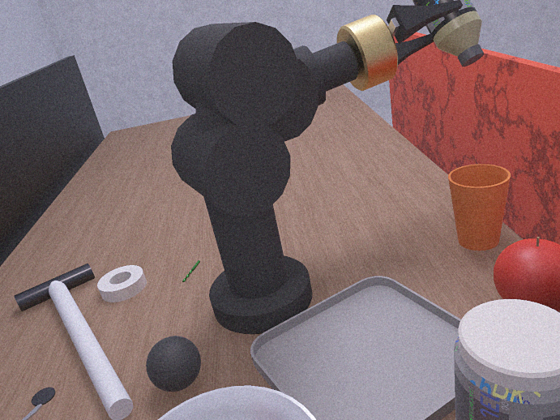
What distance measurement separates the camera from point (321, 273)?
0.655 metres

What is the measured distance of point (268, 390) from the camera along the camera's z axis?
42.2cm

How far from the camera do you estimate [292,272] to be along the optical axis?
608 mm

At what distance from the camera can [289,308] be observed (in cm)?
56.0

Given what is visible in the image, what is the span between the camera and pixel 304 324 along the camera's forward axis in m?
0.561

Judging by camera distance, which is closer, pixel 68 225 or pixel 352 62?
pixel 352 62

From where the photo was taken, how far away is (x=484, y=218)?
23.85 inches

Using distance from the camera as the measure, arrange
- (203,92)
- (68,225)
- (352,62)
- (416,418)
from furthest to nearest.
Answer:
(68,225), (352,62), (203,92), (416,418)

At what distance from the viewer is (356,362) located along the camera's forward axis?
49.2 centimetres

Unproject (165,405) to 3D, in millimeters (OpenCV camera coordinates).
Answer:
(-118, 203, 492)

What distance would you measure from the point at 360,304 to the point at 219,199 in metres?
0.222

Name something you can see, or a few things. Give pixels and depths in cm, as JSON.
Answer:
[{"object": "hammer", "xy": [82, 336], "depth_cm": 58.3}, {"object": "cup", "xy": [479, 203], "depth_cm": 59.6}, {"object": "coin", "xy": [43, 396], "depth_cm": 53.5}]

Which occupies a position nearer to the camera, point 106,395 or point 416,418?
point 416,418

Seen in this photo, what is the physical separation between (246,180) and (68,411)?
1.027ft

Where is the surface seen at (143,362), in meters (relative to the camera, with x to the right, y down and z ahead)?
(-0.161, 0.178, 0.560)

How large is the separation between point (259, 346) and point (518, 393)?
1.016 ft

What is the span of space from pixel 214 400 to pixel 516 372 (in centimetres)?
26.5

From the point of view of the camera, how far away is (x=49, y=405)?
52.3cm
